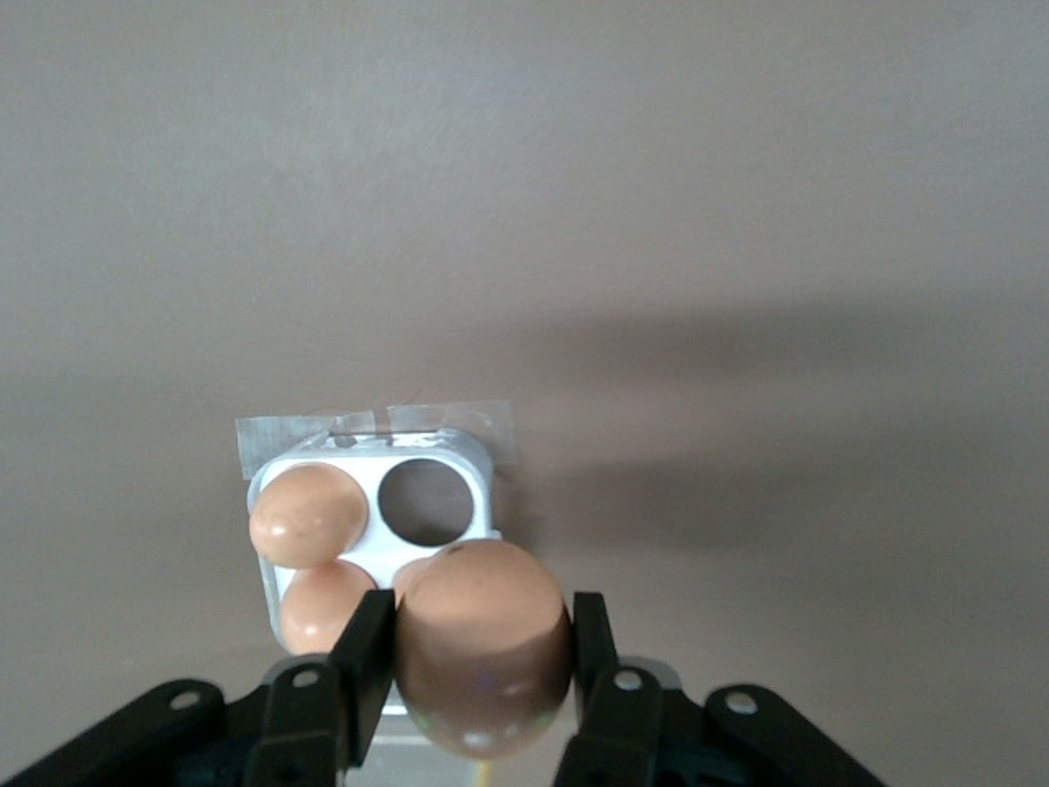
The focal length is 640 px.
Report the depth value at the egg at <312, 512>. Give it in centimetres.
About 23.9 cm.
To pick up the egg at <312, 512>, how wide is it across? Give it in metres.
About 0.042 m.
